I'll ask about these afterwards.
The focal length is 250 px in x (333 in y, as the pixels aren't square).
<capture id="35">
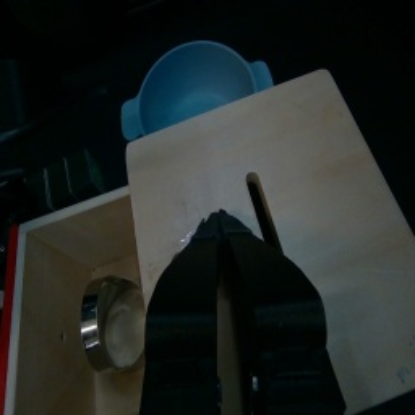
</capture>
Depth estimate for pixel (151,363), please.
around 70 mm
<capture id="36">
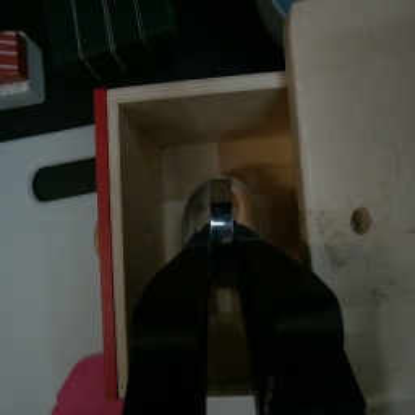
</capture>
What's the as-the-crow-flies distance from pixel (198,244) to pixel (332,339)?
around 60 mm
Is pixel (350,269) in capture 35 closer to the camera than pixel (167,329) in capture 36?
nope
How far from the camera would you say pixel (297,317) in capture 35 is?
around 71 mm
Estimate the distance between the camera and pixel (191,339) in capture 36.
around 70 mm
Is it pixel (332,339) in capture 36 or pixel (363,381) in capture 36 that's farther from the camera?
pixel (363,381) in capture 36
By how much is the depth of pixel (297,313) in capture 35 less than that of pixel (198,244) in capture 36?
43 mm
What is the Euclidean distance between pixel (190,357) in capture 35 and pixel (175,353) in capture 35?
around 4 mm
